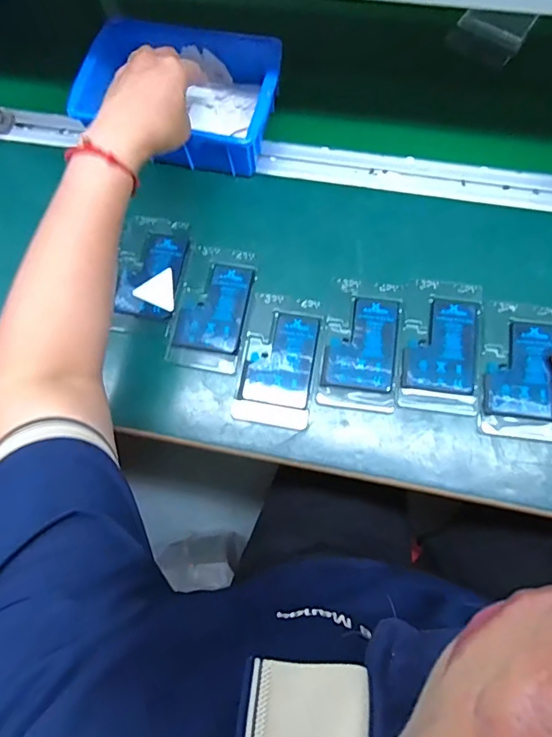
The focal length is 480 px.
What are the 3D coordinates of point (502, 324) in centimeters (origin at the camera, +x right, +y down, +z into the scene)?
(21.7, -4.2, 45.7)

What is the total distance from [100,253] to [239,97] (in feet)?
0.902

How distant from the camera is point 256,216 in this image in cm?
49.9

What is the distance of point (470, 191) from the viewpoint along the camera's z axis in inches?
19.89

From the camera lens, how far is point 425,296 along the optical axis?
46.6 cm

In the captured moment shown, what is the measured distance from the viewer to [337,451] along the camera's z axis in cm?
44.7

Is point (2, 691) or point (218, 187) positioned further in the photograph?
point (218, 187)

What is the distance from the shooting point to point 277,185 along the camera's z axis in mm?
512

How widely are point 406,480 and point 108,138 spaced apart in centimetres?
38.0

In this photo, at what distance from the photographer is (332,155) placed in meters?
0.521

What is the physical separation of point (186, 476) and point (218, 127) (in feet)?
2.522

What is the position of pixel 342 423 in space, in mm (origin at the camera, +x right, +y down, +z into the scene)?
(63, 51, 452)

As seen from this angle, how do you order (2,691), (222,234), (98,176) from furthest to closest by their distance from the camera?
(222,234) → (98,176) → (2,691)

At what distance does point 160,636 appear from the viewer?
0.213 meters

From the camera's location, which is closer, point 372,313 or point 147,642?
point 147,642

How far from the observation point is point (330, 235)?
0.490 metres

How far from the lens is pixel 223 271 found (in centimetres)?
48.6

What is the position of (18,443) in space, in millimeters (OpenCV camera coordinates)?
(-153, 44, 286)

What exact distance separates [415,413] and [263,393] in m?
0.144

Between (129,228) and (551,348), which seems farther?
(129,228)

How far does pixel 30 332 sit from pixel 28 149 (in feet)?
1.168

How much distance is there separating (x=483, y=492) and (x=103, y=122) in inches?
17.47

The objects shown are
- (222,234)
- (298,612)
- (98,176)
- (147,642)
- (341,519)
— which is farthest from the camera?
(341,519)
